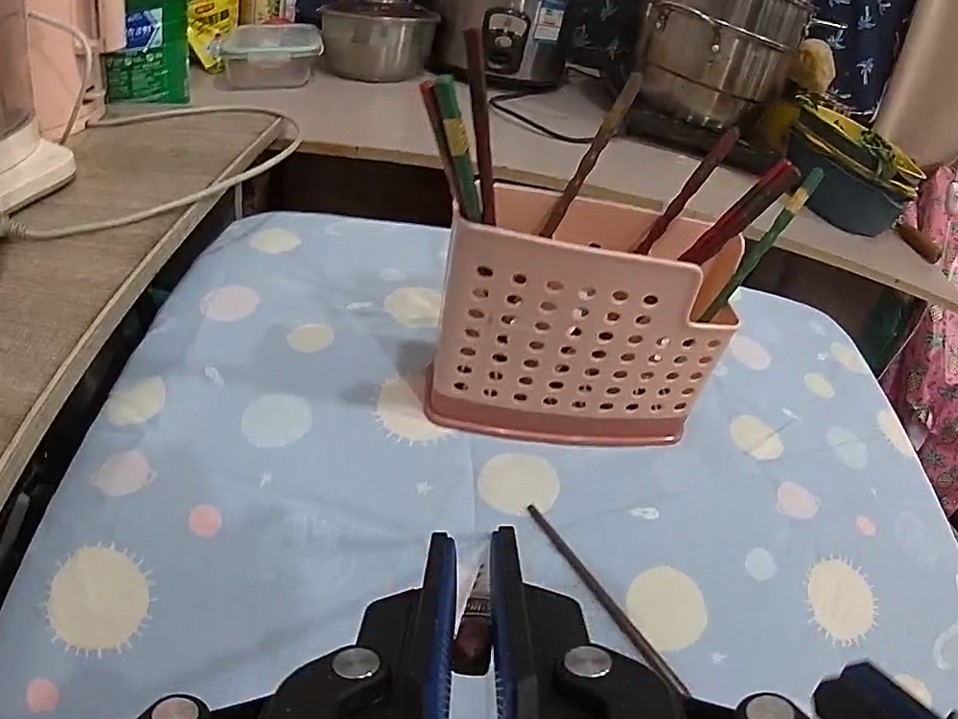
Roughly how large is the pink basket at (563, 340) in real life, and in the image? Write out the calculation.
Real size ≈ 15.9 cm
Edge pixels: (567, 442), (606, 202)
Size in the image = sqrt((606 - 567)^2 + (442 - 202)^2) = 243 px
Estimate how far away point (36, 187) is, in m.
0.394
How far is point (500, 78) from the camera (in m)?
0.839
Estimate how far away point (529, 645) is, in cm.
8.5
